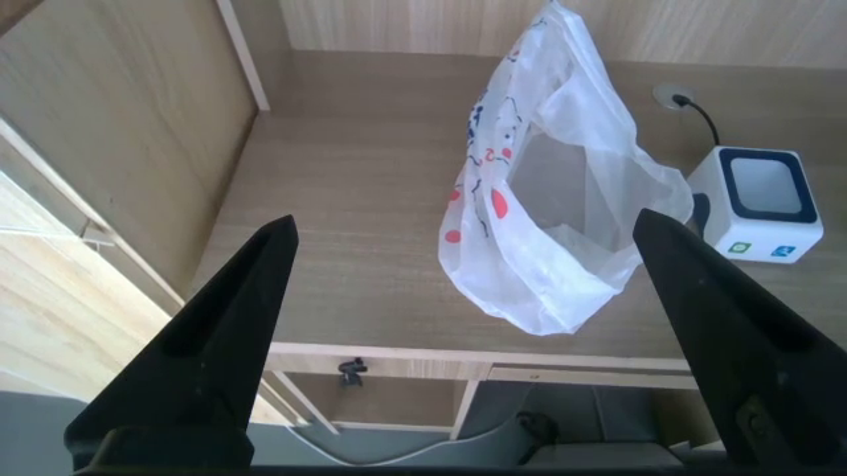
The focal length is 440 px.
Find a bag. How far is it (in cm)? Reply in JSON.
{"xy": [560, 180], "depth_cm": 52.2}
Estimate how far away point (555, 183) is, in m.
0.520
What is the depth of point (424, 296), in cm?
44.3
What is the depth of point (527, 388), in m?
1.083
